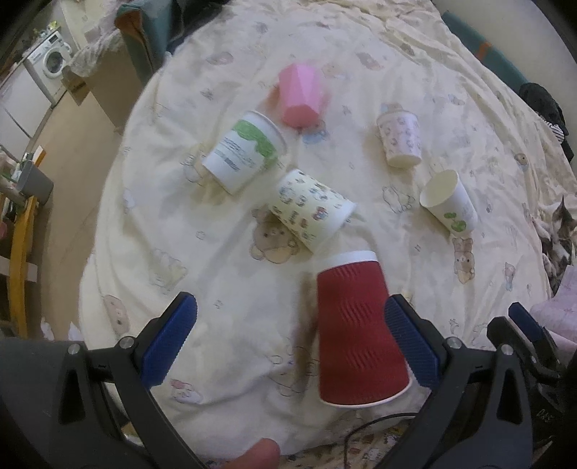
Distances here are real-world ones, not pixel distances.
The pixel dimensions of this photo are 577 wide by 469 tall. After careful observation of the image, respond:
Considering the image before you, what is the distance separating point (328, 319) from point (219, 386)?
0.12 m

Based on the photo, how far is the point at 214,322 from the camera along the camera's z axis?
198 millimetres

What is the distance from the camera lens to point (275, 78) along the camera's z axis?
328mm

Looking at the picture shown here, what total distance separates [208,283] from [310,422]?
0.19 meters

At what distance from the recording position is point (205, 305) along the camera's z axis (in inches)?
8.19

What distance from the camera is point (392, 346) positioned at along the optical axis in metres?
0.15

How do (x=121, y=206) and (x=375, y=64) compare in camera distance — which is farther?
(x=375, y=64)

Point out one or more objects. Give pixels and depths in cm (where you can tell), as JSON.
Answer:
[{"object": "cream bedspread", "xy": [180, 231], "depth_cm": 23.3}, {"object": "patterned cup", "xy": [310, 209], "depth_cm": 20.3}, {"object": "red ribbed cup", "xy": [357, 328], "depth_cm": 15.7}, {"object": "pink cup", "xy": [301, 94], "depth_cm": 26.5}, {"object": "cat", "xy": [555, 231]}, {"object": "green-and-white cup", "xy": [245, 152], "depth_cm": 22.0}]

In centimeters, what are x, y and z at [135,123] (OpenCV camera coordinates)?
(-21.7, -15.2, 22.9)

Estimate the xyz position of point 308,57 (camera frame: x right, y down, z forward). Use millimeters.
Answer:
(40, -362, 359)

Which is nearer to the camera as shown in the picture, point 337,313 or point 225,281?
point 337,313

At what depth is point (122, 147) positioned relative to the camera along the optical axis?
21.3 cm

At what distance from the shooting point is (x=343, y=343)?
0.16 meters

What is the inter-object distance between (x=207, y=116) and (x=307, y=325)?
30.1 cm

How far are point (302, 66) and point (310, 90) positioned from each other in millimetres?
53

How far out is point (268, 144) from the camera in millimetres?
226

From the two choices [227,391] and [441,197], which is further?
[441,197]

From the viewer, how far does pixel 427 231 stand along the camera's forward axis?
0.27 m
